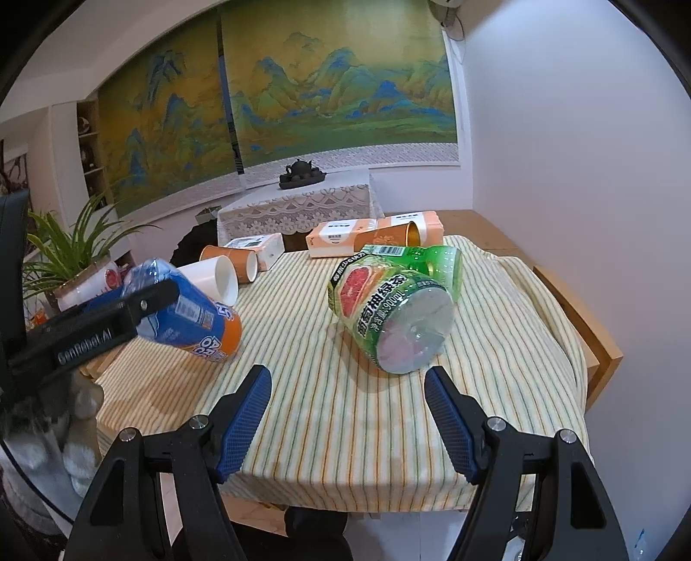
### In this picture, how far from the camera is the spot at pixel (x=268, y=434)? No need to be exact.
192 mm

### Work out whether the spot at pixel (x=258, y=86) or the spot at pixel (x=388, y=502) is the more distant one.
the spot at pixel (x=258, y=86)

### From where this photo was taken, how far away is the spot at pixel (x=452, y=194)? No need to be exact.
1652 mm

